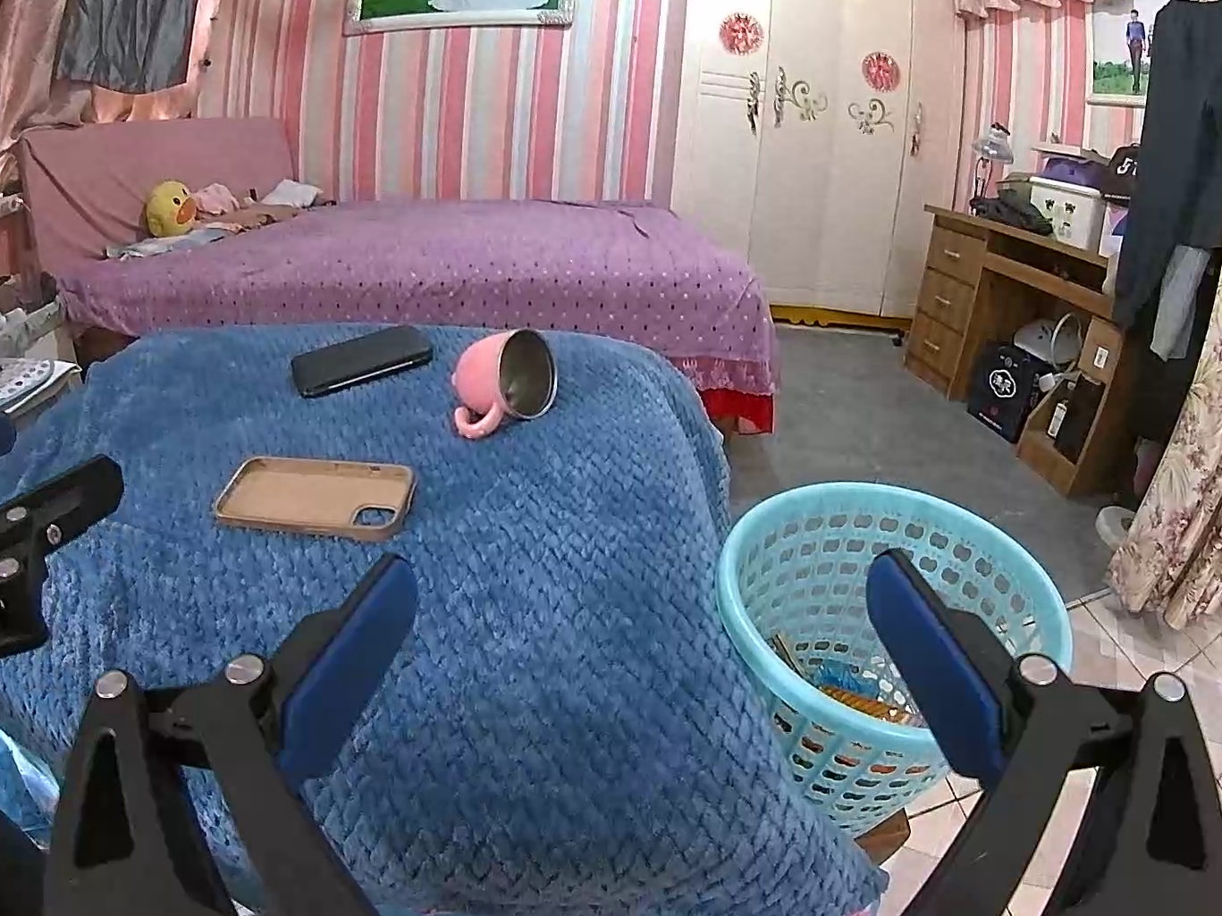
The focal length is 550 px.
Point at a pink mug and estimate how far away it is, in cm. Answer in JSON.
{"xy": [490, 384], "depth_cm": 44.2}
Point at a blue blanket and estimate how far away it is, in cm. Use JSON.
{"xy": [564, 752], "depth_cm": 20.4}
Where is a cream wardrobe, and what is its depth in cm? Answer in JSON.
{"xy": [822, 70], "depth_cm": 224.7}
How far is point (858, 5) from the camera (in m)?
2.114
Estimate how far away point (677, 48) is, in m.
2.425
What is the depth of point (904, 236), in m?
2.604
